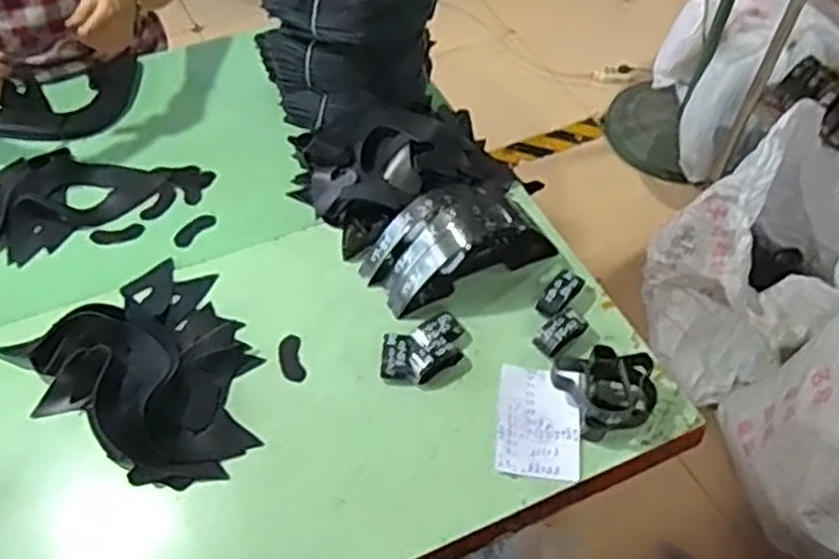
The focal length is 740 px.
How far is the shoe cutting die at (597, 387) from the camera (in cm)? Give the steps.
Edges: (554, 386), (656, 386)
Physical size ≈ 12.8 cm
Size in the image = 656 − 554 = 102 px
Distance = focal length × physical size ÷ size in the image = 740 × 12.8 ÷ 102 = 92.9 cm
